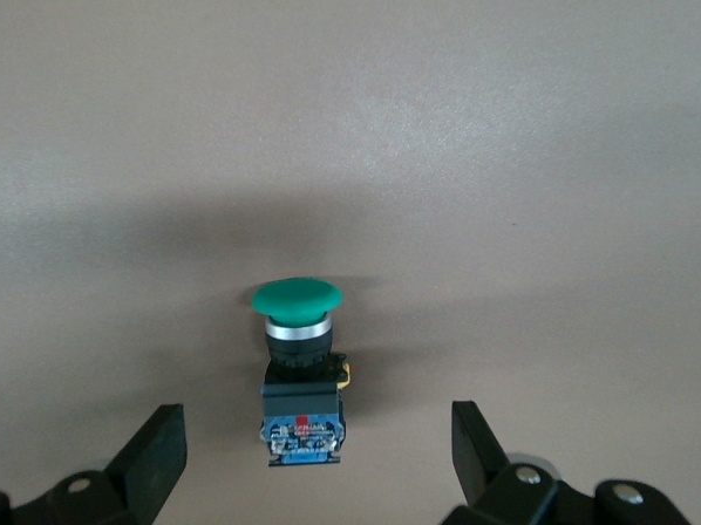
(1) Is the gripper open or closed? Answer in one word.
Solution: Open
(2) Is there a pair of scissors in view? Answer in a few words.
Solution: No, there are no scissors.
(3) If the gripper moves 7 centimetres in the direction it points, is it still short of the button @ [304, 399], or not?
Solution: no
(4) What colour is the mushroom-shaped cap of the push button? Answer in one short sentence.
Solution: The cap is green.
